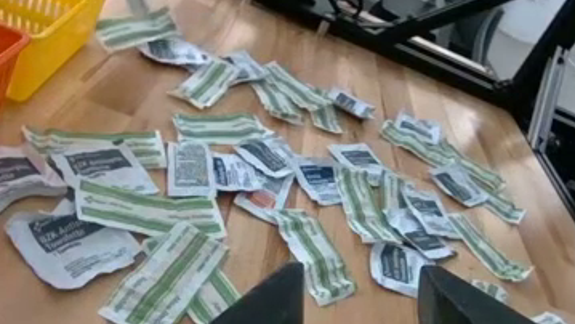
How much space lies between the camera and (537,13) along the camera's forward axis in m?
3.171

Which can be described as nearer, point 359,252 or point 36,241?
point 36,241

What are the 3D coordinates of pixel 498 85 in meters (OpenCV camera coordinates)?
(0.324, -0.116, 0.788)

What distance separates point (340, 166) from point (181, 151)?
14.2 centimetres

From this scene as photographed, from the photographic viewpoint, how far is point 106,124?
385 mm

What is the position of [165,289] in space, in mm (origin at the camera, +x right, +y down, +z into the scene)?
(-66, 69, 280)

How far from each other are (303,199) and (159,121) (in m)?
0.127

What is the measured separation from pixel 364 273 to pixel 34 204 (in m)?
0.210

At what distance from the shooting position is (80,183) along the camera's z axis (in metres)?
0.319

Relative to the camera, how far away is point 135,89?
438 mm

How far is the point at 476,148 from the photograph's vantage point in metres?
0.622

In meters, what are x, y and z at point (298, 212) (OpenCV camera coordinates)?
(0.008, 0.037, 0.375)

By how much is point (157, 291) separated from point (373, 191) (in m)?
0.223

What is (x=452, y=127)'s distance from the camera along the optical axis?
0.647m

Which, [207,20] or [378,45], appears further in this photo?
[378,45]

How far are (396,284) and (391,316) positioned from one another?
31mm

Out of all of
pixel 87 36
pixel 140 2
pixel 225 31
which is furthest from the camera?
pixel 225 31

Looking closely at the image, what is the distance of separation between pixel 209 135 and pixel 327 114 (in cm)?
15.6

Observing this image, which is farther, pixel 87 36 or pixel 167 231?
pixel 87 36

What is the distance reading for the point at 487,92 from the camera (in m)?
0.784

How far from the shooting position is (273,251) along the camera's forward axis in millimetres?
338

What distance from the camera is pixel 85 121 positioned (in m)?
0.378

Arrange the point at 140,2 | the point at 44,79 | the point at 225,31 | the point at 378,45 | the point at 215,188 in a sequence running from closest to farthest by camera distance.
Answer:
1. the point at 215,188
2. the point at 44,79
3. the point at 140,2
4. the point at 225,31
5. the point at 378,45
